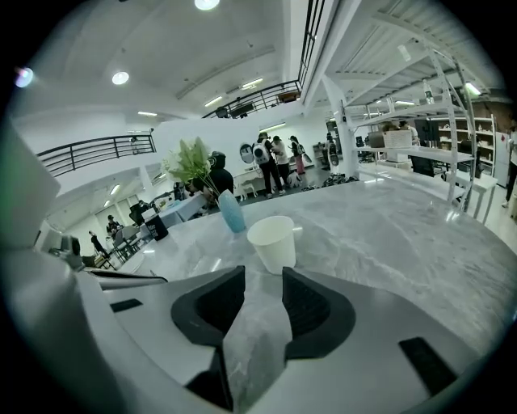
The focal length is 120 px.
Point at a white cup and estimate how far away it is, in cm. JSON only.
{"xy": [271, 238], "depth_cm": 16.0}
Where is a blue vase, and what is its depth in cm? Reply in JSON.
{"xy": [229, 206], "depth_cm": 32.5}
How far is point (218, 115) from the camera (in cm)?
405.4
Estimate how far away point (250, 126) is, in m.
3.172
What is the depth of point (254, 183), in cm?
333.5
